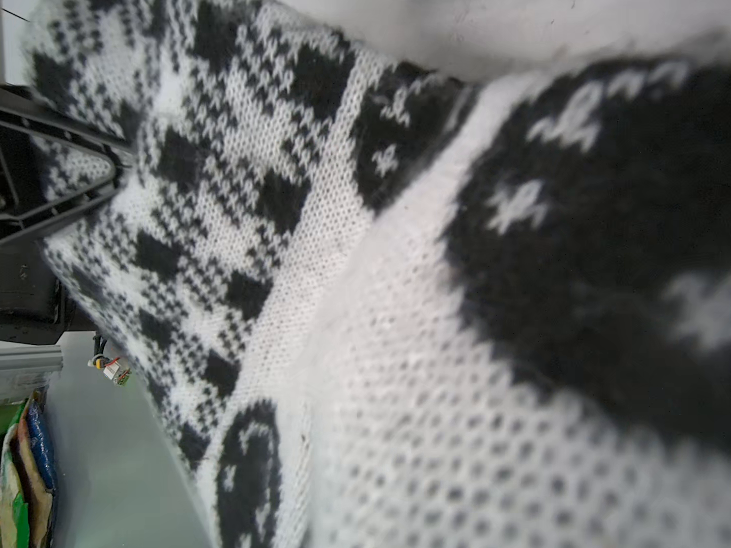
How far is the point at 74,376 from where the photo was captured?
0.577 m

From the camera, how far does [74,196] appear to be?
158mm

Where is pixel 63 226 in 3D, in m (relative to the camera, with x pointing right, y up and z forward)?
(-0.141, 0.021, 0.165)

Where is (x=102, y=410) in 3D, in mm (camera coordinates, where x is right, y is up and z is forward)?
(-348, -169, 473)

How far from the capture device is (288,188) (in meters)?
0.137

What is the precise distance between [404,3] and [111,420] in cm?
53.2

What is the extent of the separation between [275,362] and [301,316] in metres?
0.021

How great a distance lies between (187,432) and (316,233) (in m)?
0.110

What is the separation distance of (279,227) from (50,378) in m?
0.794

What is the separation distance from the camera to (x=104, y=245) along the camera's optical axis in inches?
6.38

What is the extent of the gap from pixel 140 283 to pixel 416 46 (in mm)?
185

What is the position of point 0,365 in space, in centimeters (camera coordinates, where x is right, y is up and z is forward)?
(-60.6, -14.1, 59.8)

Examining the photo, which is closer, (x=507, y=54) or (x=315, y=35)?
(x=315, y=35)

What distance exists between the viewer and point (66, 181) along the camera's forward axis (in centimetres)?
16.4

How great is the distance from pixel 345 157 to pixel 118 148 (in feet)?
0.334

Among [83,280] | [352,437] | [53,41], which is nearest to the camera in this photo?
[352,437]

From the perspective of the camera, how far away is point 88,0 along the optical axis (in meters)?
0.146

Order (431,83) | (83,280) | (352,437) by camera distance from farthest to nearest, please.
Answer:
(83,280) → (431,83) → (352,437)

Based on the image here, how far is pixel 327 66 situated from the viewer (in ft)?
0.438

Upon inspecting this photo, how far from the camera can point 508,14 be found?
157 millimetres

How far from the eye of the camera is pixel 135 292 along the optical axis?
0.529 feet

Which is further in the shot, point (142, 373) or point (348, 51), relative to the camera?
point (142, 373)

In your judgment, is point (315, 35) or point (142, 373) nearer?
point (315, 35)
